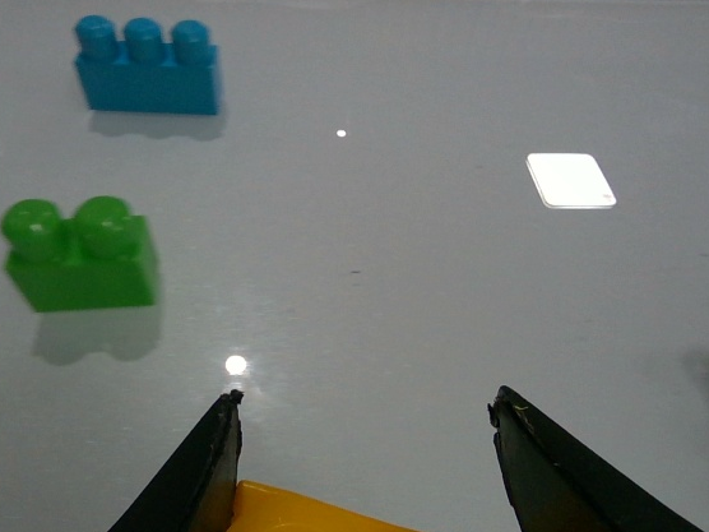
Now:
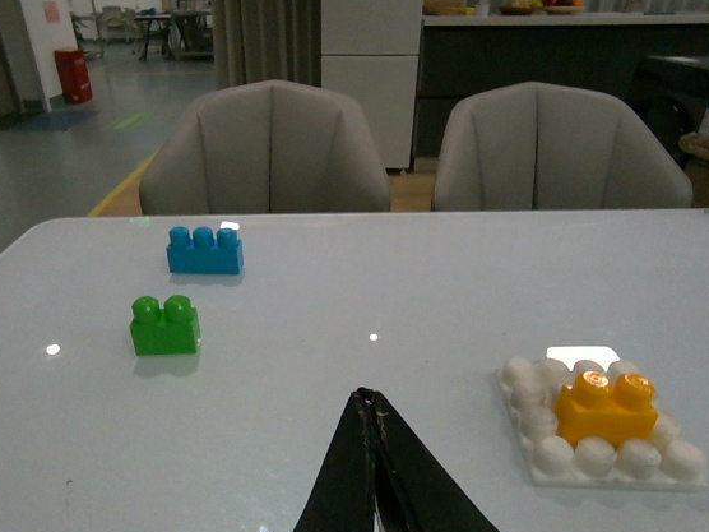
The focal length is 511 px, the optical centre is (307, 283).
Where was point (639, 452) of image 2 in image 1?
out of view
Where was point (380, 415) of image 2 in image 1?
on the gripper
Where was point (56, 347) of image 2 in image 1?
out of view
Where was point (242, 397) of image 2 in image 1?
[259, 417]
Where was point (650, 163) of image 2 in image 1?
out of view
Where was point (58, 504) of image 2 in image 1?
out of view
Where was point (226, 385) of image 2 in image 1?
[222, 386]
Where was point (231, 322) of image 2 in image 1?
[214, 223]
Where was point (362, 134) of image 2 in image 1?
out of view
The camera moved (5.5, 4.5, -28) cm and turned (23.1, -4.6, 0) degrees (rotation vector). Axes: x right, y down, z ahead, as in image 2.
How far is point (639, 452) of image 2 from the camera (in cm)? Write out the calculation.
In image 1: out of view, so can't triangulate
Estimated depth ≈ 37.1 cm
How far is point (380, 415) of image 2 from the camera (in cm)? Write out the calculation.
In image 1: it moves with the camera, so can't triangulate
Estimated depth ≈ 8.9 cm
